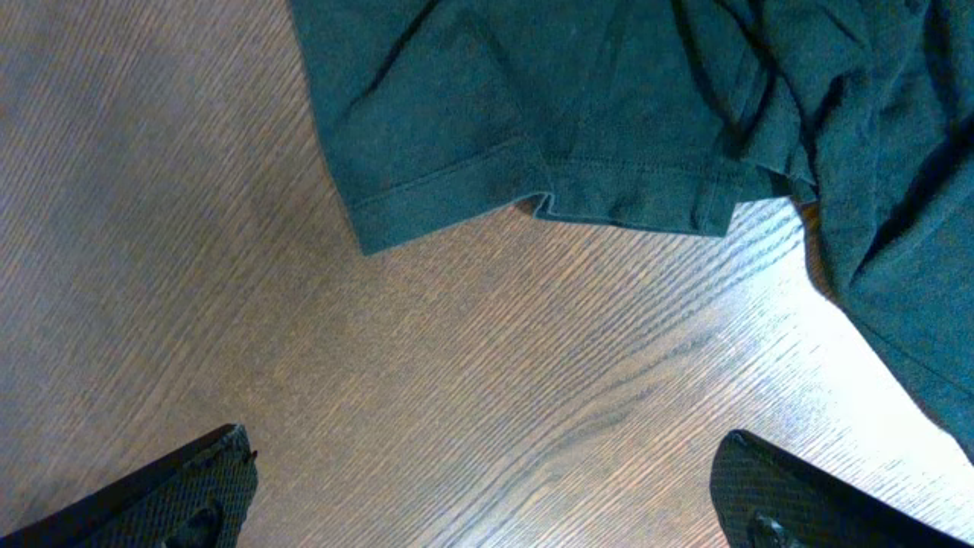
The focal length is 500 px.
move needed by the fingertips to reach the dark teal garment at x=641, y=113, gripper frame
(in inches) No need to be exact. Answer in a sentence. The dark teal garment at x=641, y=113 is 2 inches right, 2 inches up and 5 inches forward.
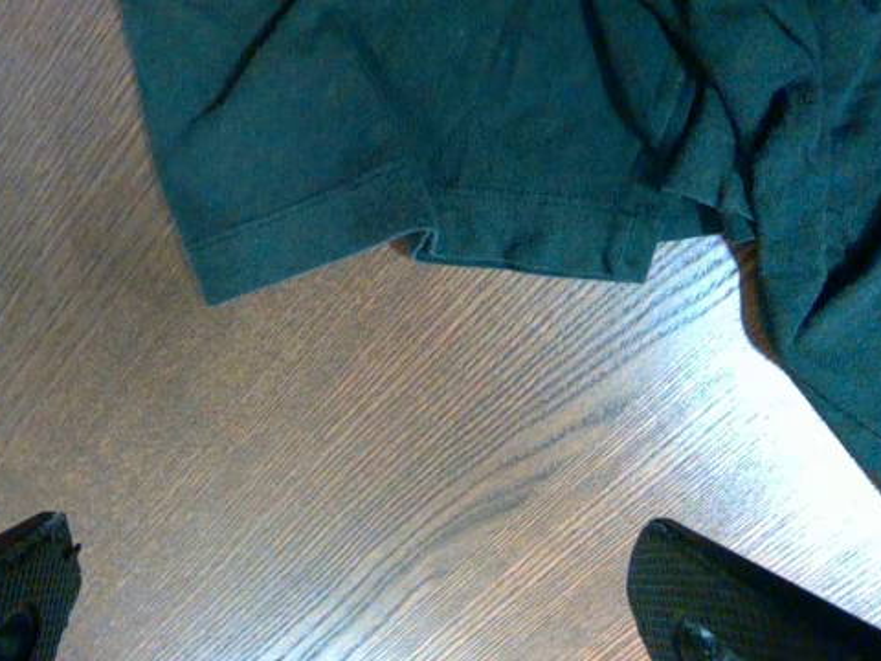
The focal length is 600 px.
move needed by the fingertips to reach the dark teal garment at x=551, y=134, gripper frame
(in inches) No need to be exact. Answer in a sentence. The dark teal garment at x=551, y=134 is 3 inches right, 2 inches up and 5 inches forward.
